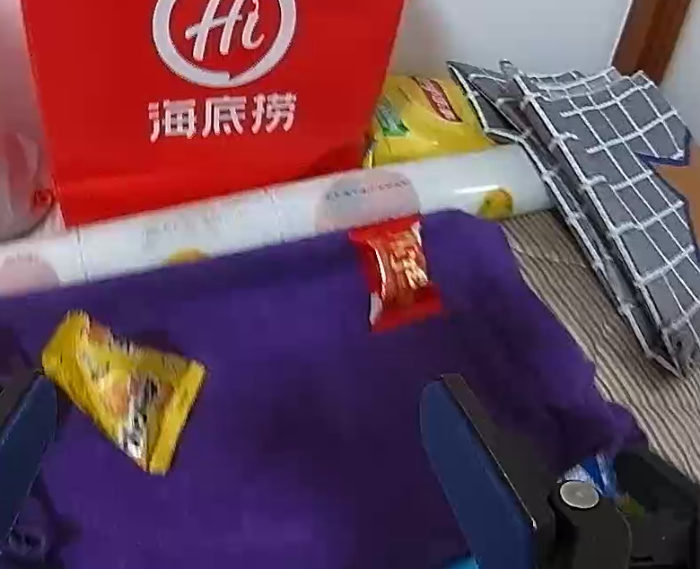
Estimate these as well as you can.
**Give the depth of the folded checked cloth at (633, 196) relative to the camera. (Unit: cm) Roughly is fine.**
46 cm

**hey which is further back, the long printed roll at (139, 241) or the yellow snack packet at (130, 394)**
the long printed roll

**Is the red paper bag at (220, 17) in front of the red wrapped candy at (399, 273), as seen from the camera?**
yes

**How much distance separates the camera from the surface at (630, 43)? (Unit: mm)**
615 mm

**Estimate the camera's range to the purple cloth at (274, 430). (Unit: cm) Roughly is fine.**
29 cm

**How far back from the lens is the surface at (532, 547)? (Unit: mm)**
73 mm

